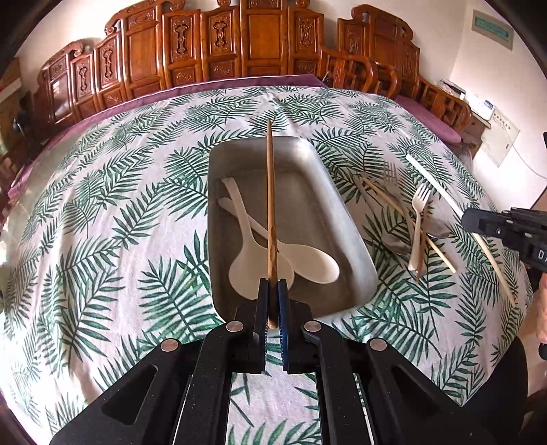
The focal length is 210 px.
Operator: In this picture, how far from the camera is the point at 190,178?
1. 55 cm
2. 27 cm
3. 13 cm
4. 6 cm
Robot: 2
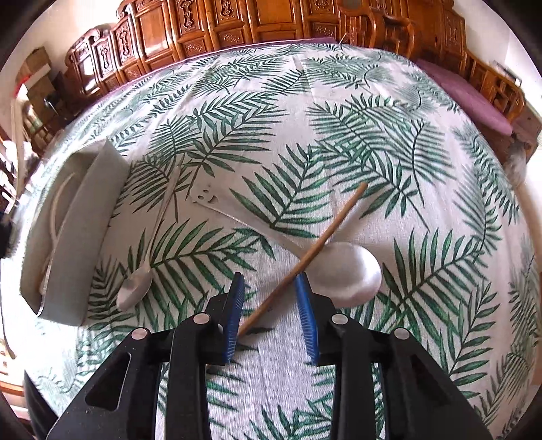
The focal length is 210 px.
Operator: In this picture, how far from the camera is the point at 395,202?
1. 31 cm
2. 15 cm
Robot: 2
